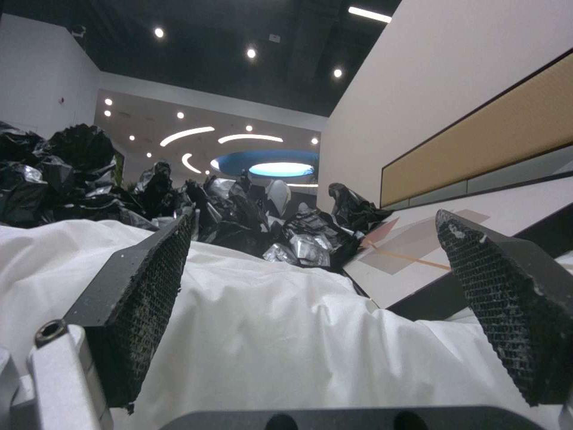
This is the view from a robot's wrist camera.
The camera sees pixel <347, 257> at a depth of 0.704 meters.
